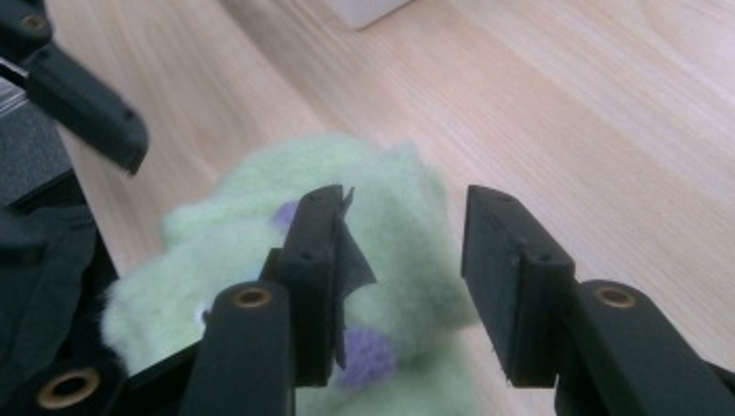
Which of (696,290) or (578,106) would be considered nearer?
(696,290)

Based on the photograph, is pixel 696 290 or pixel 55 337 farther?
pixel 55 337

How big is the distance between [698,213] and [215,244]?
0.159 metres

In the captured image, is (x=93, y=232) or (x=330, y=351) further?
(x=93, y=232)

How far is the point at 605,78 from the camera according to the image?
0.188m

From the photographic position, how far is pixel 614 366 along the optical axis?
5.6 centimetres

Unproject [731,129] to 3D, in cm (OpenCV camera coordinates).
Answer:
(13.7, -3.0, 17.0)

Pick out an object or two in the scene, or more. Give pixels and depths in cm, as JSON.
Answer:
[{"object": "toy", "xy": [402, 181], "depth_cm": 11.6}]

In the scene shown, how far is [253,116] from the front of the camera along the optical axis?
0.205 m

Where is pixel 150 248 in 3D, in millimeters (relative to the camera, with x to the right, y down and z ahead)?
(-87, 16, 182)

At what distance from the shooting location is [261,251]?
0.112m

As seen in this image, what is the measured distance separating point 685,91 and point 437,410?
15.7 centimetres

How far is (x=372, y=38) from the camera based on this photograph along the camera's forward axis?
8.51 inches

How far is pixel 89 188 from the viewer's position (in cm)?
20.0

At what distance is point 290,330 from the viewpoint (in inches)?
2.54

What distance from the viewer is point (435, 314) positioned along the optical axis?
106 millimetres

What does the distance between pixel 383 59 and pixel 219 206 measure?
11.2 cm

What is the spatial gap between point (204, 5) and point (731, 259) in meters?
0.262
